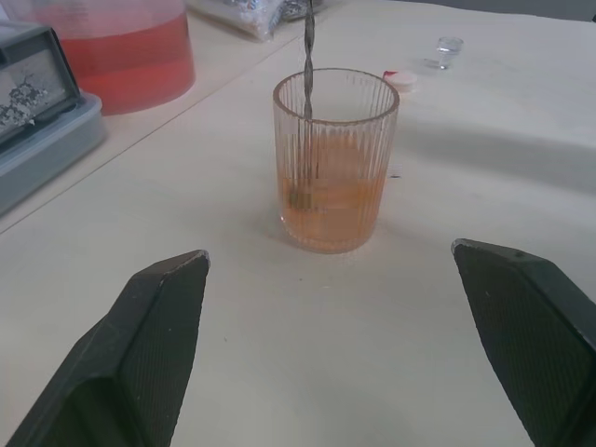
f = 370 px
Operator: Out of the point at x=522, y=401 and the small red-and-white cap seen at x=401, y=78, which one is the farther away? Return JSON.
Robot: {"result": "small red-and-white cap seen at x=401, y=78"}
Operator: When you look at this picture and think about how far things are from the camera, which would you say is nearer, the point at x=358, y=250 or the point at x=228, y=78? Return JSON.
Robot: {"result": "point at x=358, y=250"}
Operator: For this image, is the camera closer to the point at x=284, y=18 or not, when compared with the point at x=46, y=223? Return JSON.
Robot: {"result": false}
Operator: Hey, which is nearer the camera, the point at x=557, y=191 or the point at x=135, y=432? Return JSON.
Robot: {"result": "point at x=135, y=432"}
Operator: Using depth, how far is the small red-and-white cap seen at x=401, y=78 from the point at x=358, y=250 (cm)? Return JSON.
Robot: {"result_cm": 25.6}
